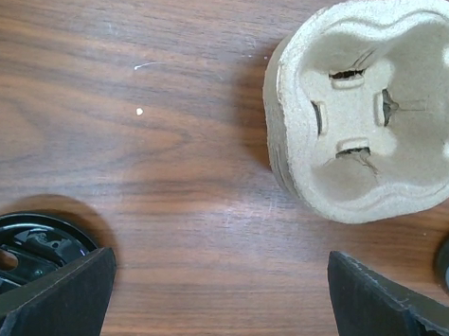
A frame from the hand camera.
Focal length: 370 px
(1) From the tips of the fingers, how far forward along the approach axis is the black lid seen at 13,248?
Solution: About 4.8 centimeters.
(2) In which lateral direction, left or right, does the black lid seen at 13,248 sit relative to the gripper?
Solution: Left.
